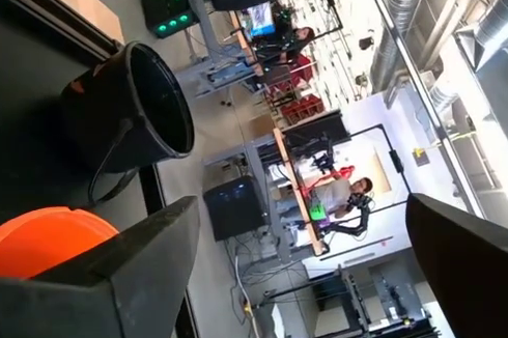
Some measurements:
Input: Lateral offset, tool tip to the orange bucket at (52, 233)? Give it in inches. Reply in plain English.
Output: Probably 6.8 inches to the left.
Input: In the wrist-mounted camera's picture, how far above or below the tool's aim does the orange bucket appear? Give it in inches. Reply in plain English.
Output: Estimate: 3.6 inches down.
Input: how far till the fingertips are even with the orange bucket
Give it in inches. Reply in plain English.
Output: Around 4.7 inches forward.
